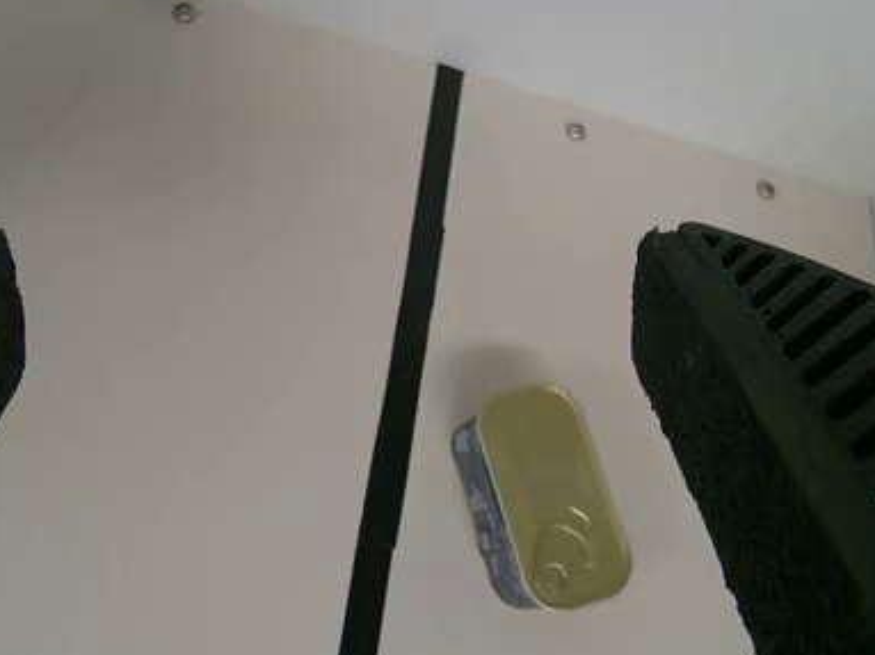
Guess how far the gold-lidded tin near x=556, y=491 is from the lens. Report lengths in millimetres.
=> Approximately 419 mm.
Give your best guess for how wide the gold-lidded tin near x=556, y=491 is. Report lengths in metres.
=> Probably around 0.066 m.
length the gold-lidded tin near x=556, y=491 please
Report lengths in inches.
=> 3.9 in.
